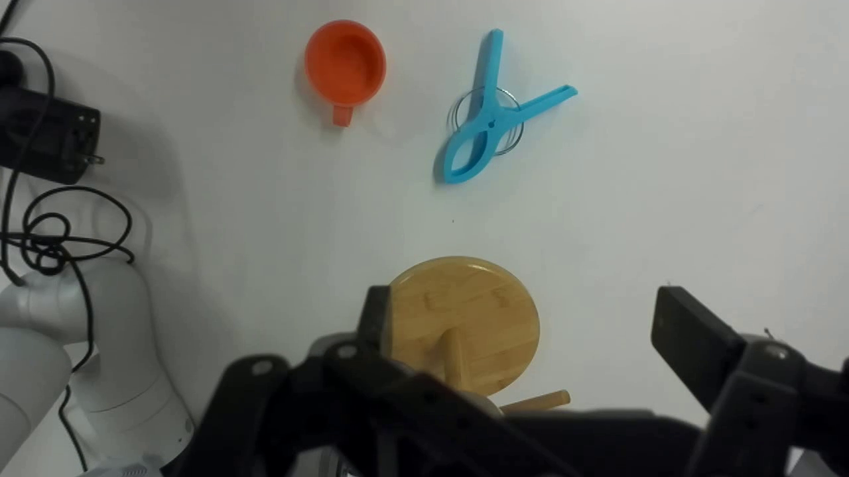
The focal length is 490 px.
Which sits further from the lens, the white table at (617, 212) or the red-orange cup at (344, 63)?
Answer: white table
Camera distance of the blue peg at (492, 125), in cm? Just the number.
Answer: 38.8
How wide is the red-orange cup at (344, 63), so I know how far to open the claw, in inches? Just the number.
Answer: 2.4
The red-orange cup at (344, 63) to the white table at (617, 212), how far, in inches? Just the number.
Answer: 10.3
